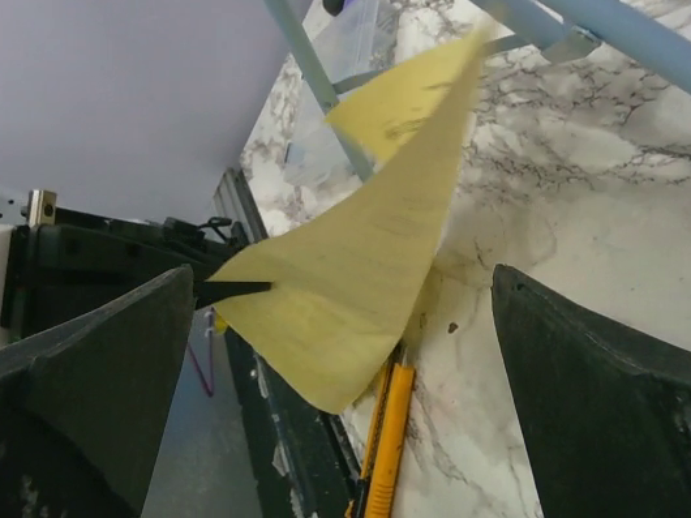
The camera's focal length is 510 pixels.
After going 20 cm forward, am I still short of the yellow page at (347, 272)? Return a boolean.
False
